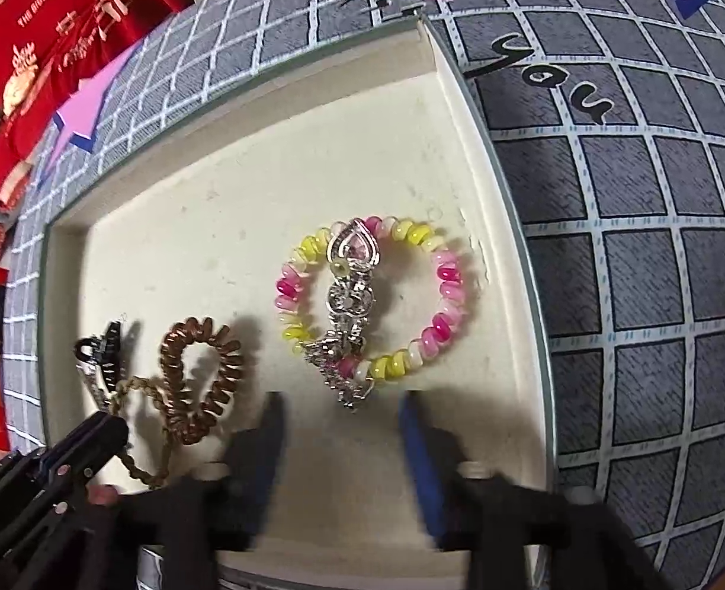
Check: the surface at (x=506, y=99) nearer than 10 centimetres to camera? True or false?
False.
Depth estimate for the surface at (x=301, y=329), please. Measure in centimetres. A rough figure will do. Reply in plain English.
The depth at the surface at (x=301, y=329) is 14 centimetres.
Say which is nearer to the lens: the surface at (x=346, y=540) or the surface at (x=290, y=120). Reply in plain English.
Checking the surface at (x=346, y=540) against the surface at (x=290, y=120), the one with less depth is the surface at (x=346, y=540).
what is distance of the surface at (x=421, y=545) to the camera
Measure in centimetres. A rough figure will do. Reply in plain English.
In camera coordinates, the surface at (x=421, y=545) has a depth of 12 centimetres.
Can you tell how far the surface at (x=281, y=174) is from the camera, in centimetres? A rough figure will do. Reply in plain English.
The distance from the camera to the surface at (x=281, y=174) is 16 centimetres.
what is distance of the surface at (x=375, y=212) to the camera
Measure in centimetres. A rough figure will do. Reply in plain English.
In camera coordinates, the surface at (x=375, y=212) has a depth of 15 centimetres.
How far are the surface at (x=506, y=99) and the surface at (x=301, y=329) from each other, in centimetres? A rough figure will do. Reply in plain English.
The surface at (x=506, y=99) and the surface at (x=301, y=329) sit about 13 centimetres from each other.
